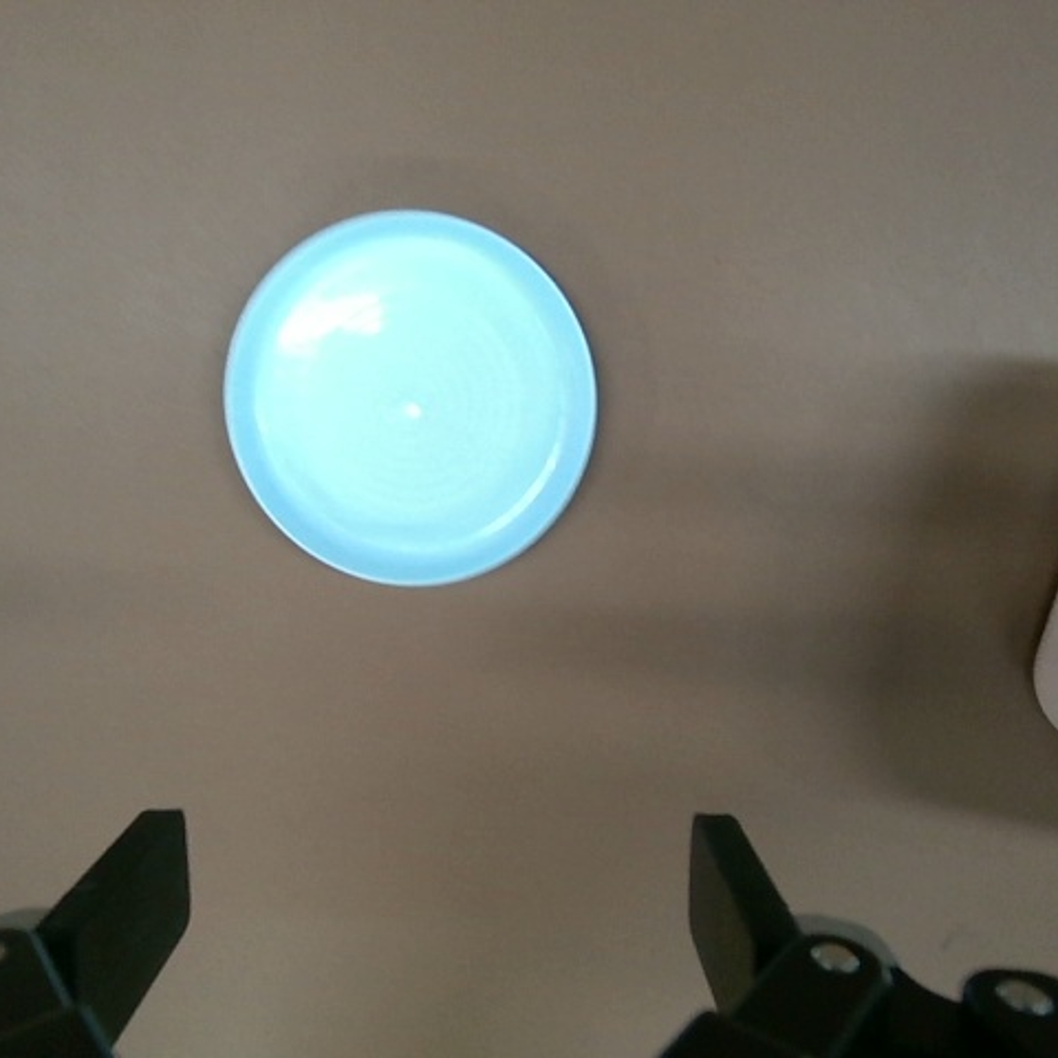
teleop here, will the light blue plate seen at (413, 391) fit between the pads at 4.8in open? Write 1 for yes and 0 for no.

0

